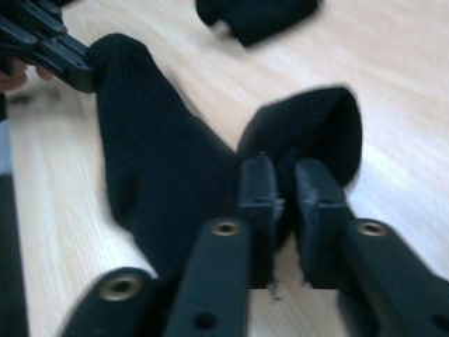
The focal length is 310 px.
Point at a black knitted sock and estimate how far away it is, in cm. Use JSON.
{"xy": [169, 160], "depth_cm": 16.8}
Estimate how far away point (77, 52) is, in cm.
22.5
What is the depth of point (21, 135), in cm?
27.1
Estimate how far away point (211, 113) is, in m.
0.23
